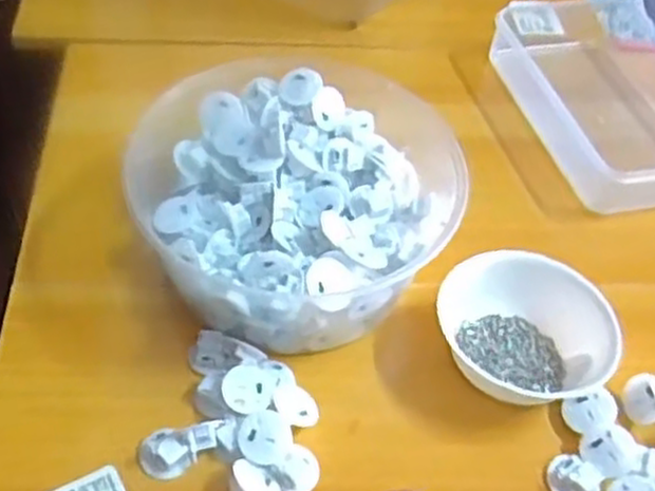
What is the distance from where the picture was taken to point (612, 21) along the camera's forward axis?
1309 millimetres

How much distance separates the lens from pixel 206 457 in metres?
0.502

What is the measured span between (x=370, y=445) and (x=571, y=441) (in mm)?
131

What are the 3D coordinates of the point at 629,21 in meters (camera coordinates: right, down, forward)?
(0.476, -0.355, 1.308)

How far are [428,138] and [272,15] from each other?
0.307 m

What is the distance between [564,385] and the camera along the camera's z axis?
1.833 feet

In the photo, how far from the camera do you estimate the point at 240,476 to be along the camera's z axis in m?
0.476

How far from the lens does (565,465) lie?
51.3 centimetres

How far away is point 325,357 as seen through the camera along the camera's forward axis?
55.5 centimetres

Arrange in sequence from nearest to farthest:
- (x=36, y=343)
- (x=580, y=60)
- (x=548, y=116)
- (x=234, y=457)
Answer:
1. (x=234, y=457)
2. (x=36, y=343)
3. (x=548, y=116)
4. (x=580, y=60)

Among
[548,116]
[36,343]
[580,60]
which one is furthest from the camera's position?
[580,60]

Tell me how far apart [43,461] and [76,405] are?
0.140 feet

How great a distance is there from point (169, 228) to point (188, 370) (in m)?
0.099

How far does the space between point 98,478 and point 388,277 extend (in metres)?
0.222

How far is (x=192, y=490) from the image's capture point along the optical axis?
488mm

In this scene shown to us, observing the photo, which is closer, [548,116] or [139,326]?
[139,326]

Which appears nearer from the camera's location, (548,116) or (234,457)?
(234,457)

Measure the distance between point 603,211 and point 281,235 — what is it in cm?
27.9

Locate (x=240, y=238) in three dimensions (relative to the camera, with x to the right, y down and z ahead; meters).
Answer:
(-0.061, -0.005, 0.559)

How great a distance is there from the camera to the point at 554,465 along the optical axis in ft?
1.686

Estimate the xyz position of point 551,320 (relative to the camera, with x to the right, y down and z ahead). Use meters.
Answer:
(0.157, 0.053, 0.572)

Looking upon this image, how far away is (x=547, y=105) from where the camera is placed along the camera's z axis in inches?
27.01

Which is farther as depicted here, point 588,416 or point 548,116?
point 548,116
